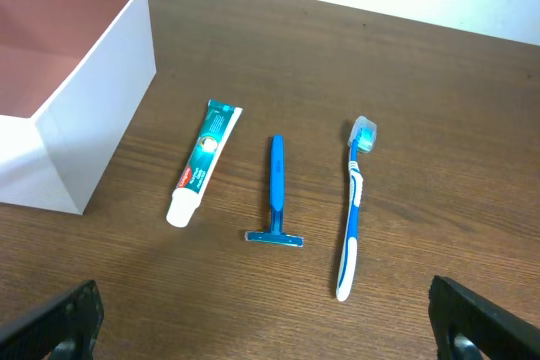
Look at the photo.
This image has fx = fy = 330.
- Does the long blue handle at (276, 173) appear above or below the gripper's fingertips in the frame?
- above
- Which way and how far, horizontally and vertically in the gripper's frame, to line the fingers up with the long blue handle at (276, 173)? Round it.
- right by 1cm, down by 4cm
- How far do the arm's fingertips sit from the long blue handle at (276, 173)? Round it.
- about 18cm
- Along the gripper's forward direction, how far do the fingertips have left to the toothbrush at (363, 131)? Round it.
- about 24cm
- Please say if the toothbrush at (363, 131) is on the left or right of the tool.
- right
